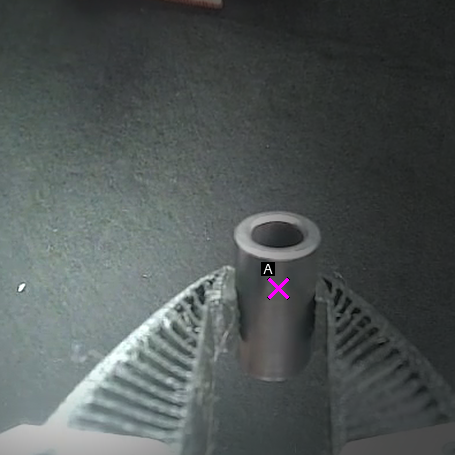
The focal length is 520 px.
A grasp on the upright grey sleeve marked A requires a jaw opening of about 1.8cm.
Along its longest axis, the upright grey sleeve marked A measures 4.1cm.
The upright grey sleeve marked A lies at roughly 11.7cm from the camera.
